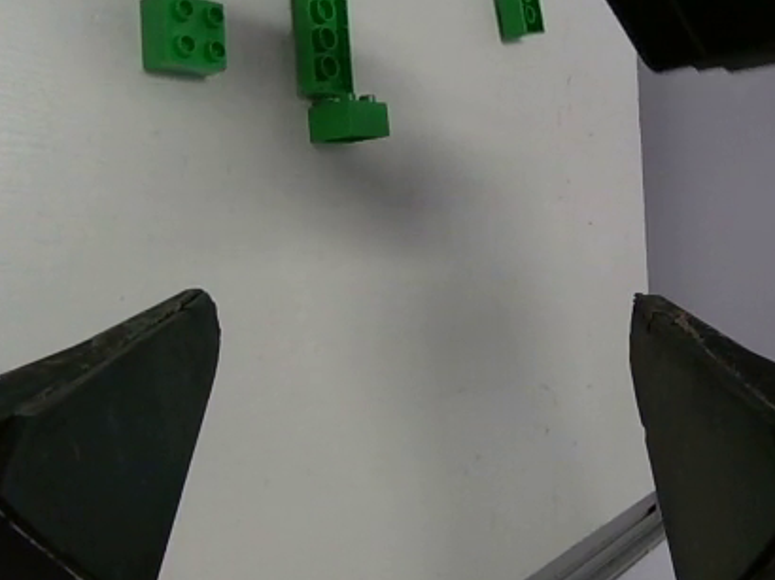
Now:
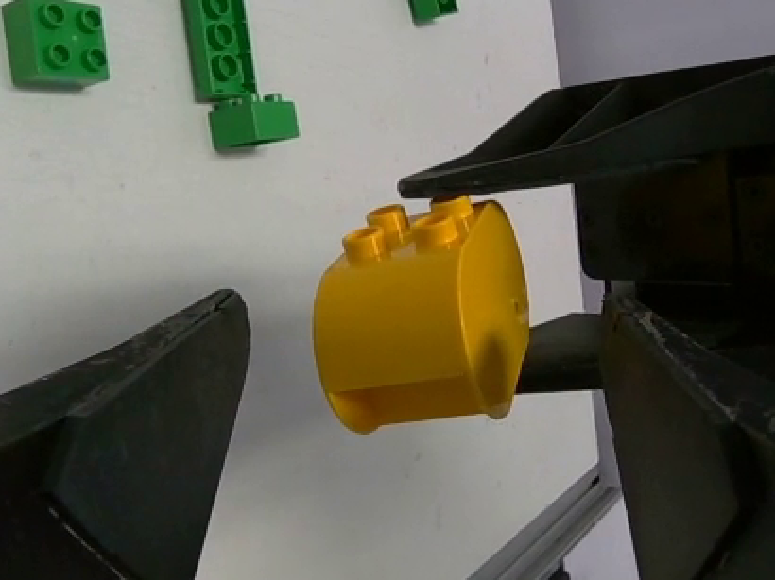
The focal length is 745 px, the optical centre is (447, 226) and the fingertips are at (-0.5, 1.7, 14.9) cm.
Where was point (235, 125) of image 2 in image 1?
[331, 121]
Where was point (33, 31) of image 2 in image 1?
[165, 22]
